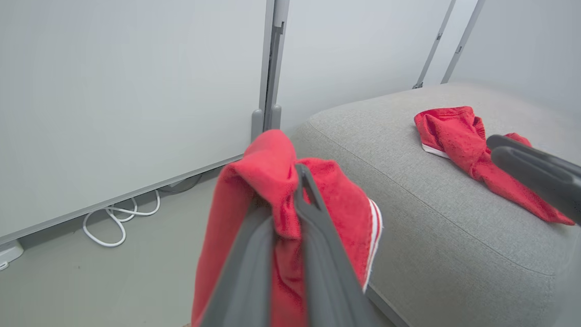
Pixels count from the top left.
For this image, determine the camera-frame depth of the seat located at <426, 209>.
395 millimetres
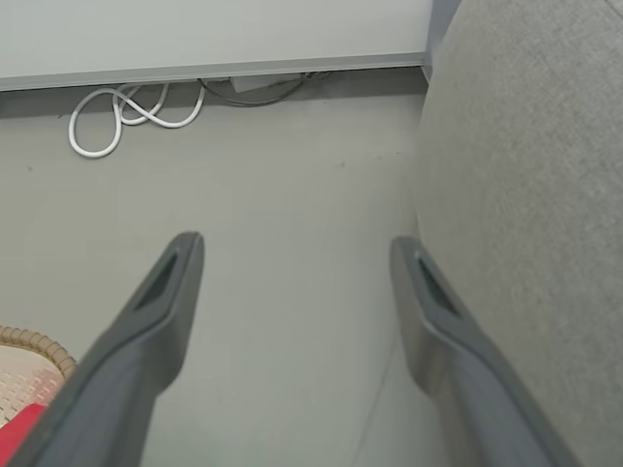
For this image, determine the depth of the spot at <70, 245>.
548 millimetres
